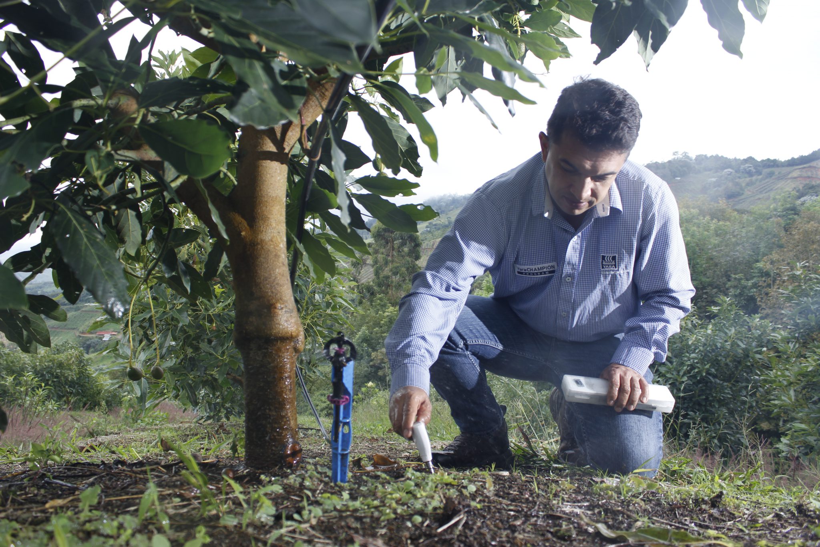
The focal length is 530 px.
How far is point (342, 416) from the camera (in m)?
1.02
